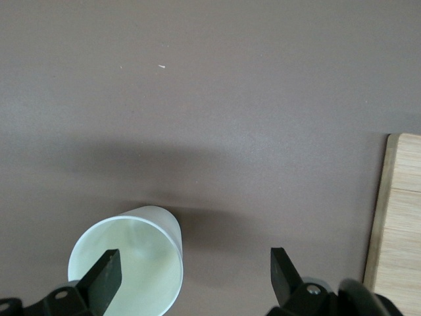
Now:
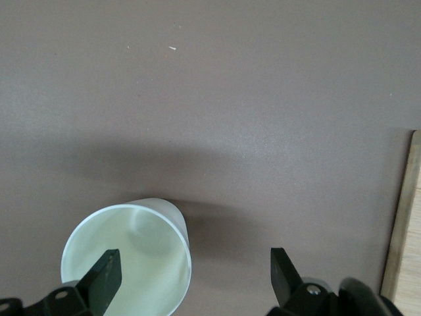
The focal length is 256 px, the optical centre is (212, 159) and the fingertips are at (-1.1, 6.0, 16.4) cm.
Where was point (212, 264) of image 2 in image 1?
[207, 263]
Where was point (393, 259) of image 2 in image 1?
[372, 253]
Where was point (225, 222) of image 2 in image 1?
[219, 222]
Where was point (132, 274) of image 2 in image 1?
[131, 275]
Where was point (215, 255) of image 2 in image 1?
[209, 255]
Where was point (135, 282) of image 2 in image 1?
[134, 282]
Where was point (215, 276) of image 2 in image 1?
[210, 275]
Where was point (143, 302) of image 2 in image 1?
[141, 301]
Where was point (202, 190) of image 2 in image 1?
[197, 190]
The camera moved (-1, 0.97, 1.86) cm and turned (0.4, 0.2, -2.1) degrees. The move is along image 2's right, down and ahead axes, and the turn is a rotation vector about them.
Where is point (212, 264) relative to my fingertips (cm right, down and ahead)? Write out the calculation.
In image 1: (207, 263)
Lens distortion: small
With the camera's turn undone = (207, 263) rotated by (-0.4, -0.2, 2.1) degrees = (202, 265)
Disparity in x = 202 - 212 = -10 px
Pixels from centre = 202 - 212 = -10 px
Depth = (focal length × move right - pixels from centre × move ahead) / disparity = (256 × (-1) - (-10) × 1.86) / (-10) = (-256 - (-18.6)) / (-10) = -237.4 / (-10) = 23.7 cm
Right of the camera = (x - centre x) × depth / focal length = (212 - 212) × 23.7 / 256 = 0.0 cm
Down from the camera = (y - centre y) × depth / focal length = (264 - 159) × 23.7 / 256 = 9.7 cm
Offset = (right, down, depth) - fingertips = (0.0, 9.7, 23.7) - (-1.1, 6.0, 16.4) = (1.1, 3.7, 7.3) cm
Is that point where the fingertips would close? no
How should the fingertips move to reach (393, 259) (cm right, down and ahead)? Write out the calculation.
In image 1: (372, 253)
Lens distortion: small
With the camera's turn undone = (372, 253) rotated by (-0.4, -0.2, 2.1) degrees = (368, 261)
Disparity in x = 368 - 393 = -25 px
Pixels from centre = 368 - 212 = 156 px
Depth = (focal length × move right - pixels from centre × move ahead) / disparity = (256 × (-1) - 156 × 1.86) / (-25) = (-256 - 290.16) / (-25) = -546.16 / (-25) = 21.8 cm
Right of the camera ≈ 15.7 cm
Down from the camera ≈ 8.6 cm
Offset = (right, down, depth) - fingertips = (15.7, 8.6, 21.8) - (-1.1, 6.0, 16.4) = (16.8, 2.6, 5.4) cm
Is that point where the fingertips would close? no
